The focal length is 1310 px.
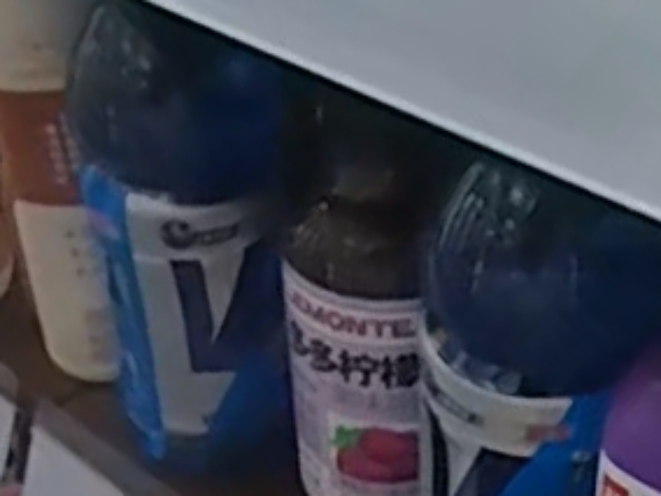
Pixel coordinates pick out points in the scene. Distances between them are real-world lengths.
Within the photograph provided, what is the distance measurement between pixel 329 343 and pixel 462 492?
68mm

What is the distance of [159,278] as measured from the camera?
1.441 feet

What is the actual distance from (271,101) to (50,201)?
5.21 inches

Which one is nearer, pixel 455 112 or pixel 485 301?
pixel 455 112

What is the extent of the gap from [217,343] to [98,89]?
9.5 cm

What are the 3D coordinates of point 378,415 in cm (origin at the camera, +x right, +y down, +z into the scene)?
(1.5, 5.4, 41.5)

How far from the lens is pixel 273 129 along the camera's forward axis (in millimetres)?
421

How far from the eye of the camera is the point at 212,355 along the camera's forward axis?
46.0 centimetres

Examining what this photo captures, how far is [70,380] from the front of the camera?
1.858 ft

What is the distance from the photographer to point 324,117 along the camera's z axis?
0.410 meters

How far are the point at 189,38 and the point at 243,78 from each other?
0.020 m

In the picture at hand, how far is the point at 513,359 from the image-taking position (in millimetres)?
351

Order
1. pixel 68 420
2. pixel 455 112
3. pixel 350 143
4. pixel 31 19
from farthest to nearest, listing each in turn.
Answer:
pixel 68 420
pixel 31 19
pixel 350 143
pixel 455 112

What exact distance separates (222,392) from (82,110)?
11.0cm

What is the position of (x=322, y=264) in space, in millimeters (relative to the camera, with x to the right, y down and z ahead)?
(-3, 5, 410)

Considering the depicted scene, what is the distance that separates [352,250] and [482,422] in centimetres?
8.0

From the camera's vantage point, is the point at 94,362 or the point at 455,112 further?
the point at 94,362

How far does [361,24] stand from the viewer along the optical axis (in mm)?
242

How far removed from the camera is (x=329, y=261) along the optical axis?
40.9 centimetres

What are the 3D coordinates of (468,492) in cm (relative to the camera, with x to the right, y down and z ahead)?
(3.9, 6.9, 36.6)

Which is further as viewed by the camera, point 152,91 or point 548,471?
point 152,91

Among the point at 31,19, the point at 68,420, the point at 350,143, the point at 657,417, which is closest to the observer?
the point at 657,417

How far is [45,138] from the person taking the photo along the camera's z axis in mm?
483
